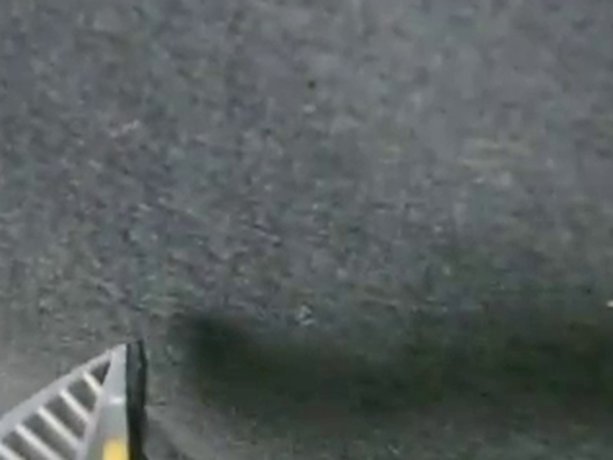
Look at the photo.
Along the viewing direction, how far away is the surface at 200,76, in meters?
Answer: 0.102 m
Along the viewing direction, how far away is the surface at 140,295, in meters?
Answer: 0.137 m
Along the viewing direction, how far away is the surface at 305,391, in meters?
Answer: 0.138 m
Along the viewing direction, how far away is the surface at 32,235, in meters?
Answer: 0.137 m
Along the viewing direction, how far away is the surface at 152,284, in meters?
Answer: 0.134 m
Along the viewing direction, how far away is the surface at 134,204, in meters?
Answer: 0.124 m
